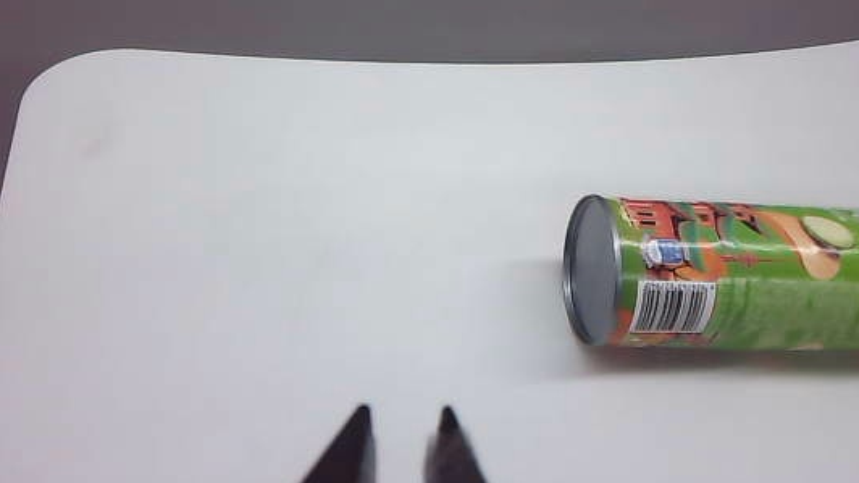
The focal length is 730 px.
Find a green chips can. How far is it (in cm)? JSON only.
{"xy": [657, 272], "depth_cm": 30.0}
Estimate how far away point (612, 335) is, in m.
0.31
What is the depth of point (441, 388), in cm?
31.1
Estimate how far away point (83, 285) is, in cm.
31.8
